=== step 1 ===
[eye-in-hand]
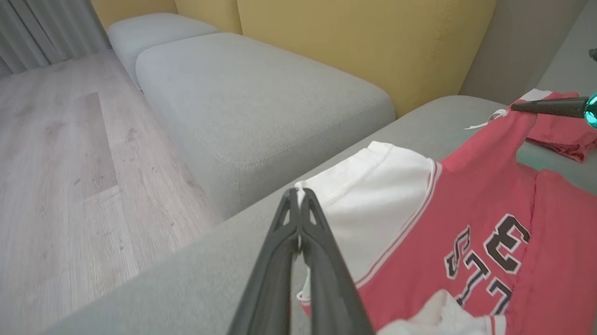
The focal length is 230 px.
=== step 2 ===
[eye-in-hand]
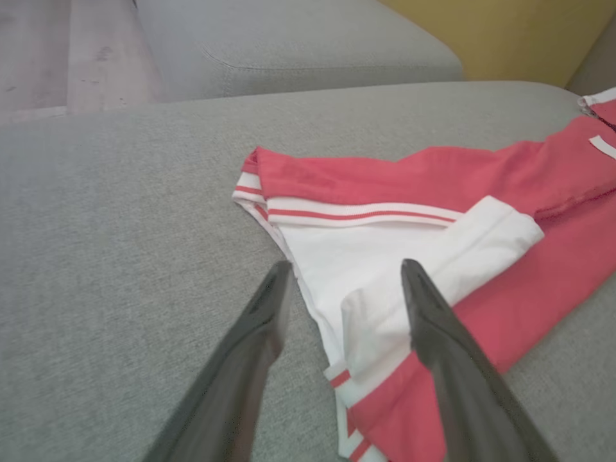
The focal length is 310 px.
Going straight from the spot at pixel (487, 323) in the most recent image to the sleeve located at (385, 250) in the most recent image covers 6.4 centimetres.
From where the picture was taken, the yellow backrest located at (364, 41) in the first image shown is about 72.6 centimetres away.
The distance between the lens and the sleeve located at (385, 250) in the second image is 16.7 centimetres.
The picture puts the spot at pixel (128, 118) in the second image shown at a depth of 27.5 centimetres.
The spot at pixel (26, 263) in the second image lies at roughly 16.7 centimetres from the camera.
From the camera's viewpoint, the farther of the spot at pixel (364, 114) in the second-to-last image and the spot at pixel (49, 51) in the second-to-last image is the spot at pixel (49, 51) in the second-to-last image.
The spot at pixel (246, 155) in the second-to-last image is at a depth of 47.6 centimetres.
